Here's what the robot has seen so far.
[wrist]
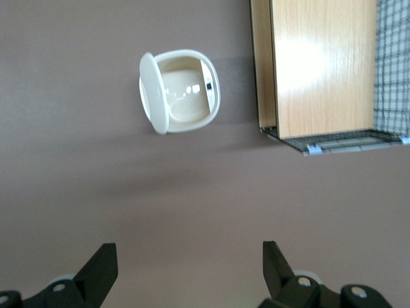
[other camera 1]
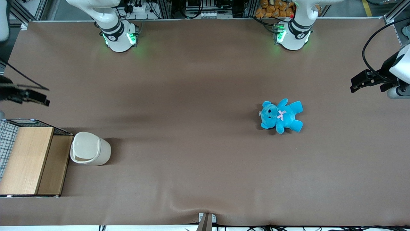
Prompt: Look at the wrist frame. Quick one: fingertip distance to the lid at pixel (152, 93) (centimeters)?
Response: about 29.4 cm

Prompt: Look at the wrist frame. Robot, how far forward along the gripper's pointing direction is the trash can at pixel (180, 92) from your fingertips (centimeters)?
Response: about 40.1 cm

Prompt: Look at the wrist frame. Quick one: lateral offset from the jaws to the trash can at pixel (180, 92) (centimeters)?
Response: left: 5.2 cm

